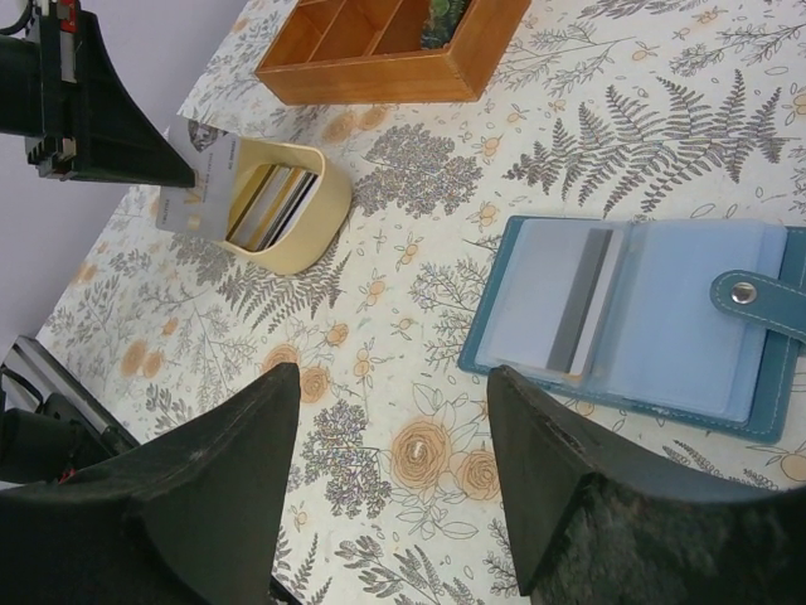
To avoid the card holder at column 714, row 314, the gripper should sidestep left.
As seen in the photo, from the white credit card at column 195, row 208 the gripper is off to the right.
Pushing the white credit card at column 195, row 208 to the card holder at column 714, row 314 moves it, in depth from the camera, closer
Considering only the image's vertical axis, the way the white credit card at column 195, row 208 lies from the card holder at column 714, row 314 is up.
